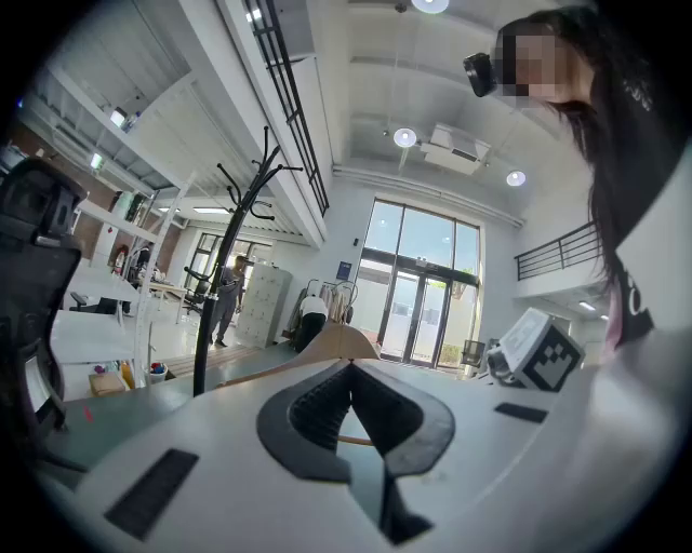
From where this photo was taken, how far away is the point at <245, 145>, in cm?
128.2 cm
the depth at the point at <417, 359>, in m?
3.821 m
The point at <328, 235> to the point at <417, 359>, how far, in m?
4.006 m
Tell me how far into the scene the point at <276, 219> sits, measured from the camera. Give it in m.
3.530 m
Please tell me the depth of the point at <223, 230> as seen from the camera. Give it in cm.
442.3 cm
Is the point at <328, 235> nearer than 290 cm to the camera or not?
No
